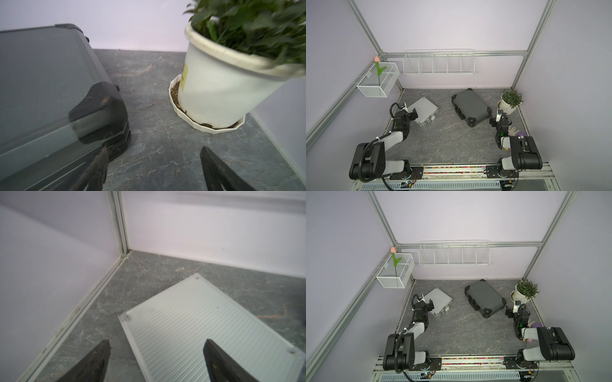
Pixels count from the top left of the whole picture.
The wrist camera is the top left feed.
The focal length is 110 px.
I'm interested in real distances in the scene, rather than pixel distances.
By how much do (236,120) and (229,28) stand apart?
13.4cm

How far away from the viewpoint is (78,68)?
14.5 cm

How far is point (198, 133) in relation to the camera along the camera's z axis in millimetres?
200

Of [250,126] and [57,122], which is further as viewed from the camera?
[250,126]

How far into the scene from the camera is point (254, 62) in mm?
100

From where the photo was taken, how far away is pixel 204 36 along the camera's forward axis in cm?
14.4

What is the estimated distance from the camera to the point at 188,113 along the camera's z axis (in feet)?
0.696

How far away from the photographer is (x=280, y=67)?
0.300ft

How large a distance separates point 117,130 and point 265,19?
169 mm

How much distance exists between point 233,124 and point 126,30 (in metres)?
0.411

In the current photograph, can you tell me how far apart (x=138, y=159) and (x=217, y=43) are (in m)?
0.187

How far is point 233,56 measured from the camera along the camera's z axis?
0.356 feet

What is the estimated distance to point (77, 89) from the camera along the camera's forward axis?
11.8 cm

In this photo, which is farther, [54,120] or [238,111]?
[238,111]

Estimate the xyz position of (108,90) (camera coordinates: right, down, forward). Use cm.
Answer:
(-5.0, -0.3, 11.8)

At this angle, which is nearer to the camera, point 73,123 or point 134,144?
point 73,123

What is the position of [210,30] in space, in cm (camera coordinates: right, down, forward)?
(7.0, -7.3, 13.3)
